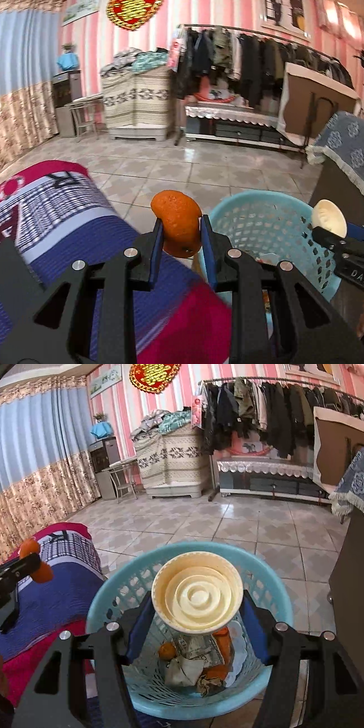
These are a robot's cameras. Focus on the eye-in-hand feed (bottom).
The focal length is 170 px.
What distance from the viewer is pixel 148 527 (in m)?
1.492

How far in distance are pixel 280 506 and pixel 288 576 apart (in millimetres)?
954

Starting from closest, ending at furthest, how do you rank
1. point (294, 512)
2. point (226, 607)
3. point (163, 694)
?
point (226, 607), point (163, 694), point (294, 512)

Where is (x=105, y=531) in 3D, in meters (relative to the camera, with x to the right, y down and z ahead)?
(-0.763, -0.150, 1.609)

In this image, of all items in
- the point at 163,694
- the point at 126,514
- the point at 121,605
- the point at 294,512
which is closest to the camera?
the point at 163,694

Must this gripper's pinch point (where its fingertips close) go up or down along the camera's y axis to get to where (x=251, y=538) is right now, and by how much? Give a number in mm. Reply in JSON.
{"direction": "up", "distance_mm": 87}

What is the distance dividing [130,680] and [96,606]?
107mm

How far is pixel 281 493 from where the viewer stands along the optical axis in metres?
1.494

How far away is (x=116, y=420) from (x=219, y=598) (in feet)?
9.835

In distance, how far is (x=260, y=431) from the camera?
4.739 ft

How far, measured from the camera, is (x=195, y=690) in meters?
0.234

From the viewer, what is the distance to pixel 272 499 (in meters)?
1.595

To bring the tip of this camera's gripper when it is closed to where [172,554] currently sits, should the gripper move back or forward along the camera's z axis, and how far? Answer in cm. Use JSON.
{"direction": "forward", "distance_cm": 15.4}

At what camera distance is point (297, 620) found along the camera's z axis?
561mm

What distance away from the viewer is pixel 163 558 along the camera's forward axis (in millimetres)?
282

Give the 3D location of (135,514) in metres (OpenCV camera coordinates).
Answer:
(-0.512, -0.349, 1.823)

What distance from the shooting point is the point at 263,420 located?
106.3cm

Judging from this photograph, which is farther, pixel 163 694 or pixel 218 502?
pixel 218 502

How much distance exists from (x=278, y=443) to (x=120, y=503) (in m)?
2.074

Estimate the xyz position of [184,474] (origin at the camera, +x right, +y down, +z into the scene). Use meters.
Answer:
(0.013, -0.768, 1.755)

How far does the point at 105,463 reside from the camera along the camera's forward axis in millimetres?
2301

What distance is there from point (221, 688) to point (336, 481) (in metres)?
1.657

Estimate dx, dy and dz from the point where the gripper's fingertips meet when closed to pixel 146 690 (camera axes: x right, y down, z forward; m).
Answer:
(-0.063, 0.147, 0.033)

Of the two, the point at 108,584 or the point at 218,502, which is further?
the point at 218,502

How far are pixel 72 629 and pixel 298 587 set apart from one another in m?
0.893

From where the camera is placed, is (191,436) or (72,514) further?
(72,514)

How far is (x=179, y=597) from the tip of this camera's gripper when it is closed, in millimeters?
20
